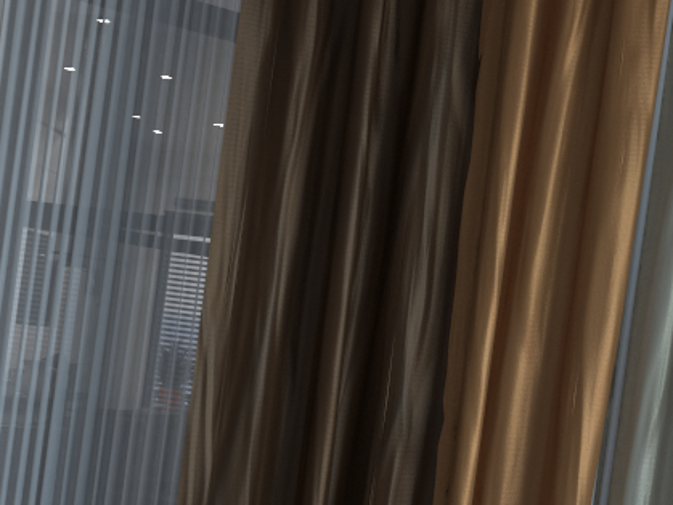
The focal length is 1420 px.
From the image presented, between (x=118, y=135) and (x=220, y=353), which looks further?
(x=118, y=135)

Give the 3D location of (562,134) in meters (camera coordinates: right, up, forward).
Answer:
(0.34, 0.18, 2.22)

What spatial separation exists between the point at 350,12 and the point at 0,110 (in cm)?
62

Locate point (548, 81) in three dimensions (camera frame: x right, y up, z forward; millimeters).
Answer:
(317, 257, 2227)

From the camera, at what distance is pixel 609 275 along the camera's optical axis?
216 centimetres

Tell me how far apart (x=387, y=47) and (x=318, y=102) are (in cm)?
14

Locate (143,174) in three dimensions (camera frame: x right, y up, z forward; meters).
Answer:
(-0.32, 0.13, 2.35)

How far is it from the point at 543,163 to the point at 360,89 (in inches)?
11.7

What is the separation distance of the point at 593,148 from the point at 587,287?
21cm

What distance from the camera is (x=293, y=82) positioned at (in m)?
2.20

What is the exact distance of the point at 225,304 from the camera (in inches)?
85.1

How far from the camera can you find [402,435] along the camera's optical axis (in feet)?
7.16

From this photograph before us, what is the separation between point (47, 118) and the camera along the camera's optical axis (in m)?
2.38

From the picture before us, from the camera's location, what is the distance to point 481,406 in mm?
2145

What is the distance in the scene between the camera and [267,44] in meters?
2.22

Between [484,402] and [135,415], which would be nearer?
[484,402]

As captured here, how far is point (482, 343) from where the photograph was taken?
2.15 metres

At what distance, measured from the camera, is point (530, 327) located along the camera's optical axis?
2199mm

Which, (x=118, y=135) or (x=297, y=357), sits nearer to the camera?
(x=297, y=357)

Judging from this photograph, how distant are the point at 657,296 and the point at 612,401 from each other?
0.17 m

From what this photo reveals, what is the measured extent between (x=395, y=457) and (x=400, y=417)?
62 millimetres
